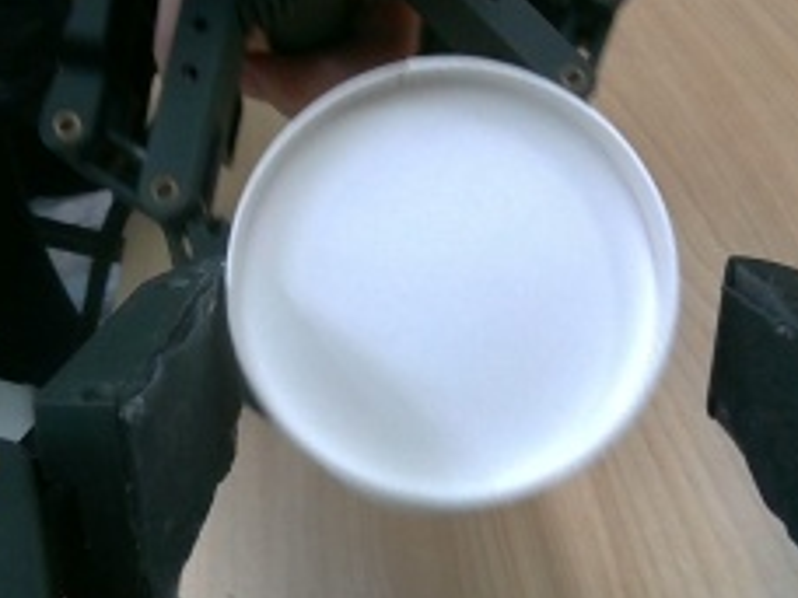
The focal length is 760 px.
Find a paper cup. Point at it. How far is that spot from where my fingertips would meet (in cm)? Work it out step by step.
Where the fingertips would meet: at (474, 327), depth: about 11.2 cm
Paper cup: at (456, 264), depth: about 10.3 cm
Ahead = object depth - fingertip depth = 10.3 - 11.2 = -0.9 cm
Right of the fingertips: about -0.3 cm
Down from the fingertips: about -0.9 cm
Straight-line distance = sqrt(ahead^2 + right^2 + down^2) = sqrt((-0.9)^2 + (-0.3)^2 + (-0.9)^2) = 1.3 cm
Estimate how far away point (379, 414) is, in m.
0.100
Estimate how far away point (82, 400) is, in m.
0.067
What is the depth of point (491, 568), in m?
0.220
